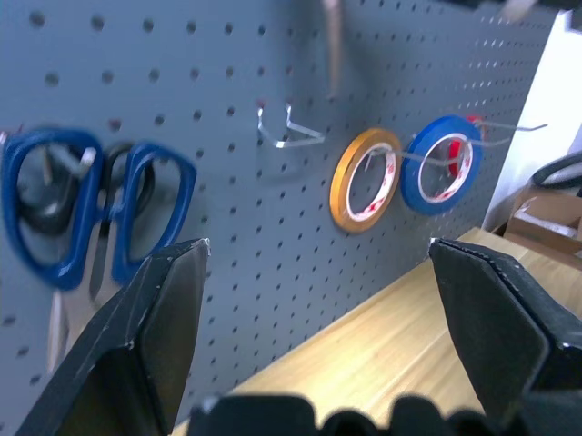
How far back from the lens is the spot at (292, 133)? Answer in millimetres. Return JSON.
Answer: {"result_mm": 275}
I'm wondering how far the spot at (507, 80) is from the spot at (154, 325). Answer in millimetres. Return JSON.
Answer: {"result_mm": 576}
Let me know how far beyond the spot at (154, 325) the spot at (215, 86) sits along the viewing direction. Answer in millimetres. Return JSON.
Answer: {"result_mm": 153}
Compared with the spot at (507, 80), is the spot at (452, 118) farther from the camera? Return JSON.
Answer: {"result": false}
camera to the spot at (82, 171) distance pls
Answer in millimetres. Return JSON.
Answer: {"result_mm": 155}
the depth at the spot at (55, 205)? Answer in millimetres. Return JSON.
Answer: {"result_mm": 159}
